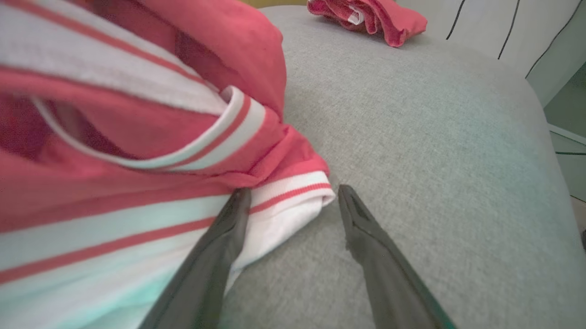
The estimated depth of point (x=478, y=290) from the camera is 9 cm.
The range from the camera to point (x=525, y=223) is 13 cm.
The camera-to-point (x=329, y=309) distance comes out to 8 cm.
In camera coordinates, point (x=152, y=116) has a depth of 7 cm.
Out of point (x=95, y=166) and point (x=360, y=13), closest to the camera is point (x=95, y=166).
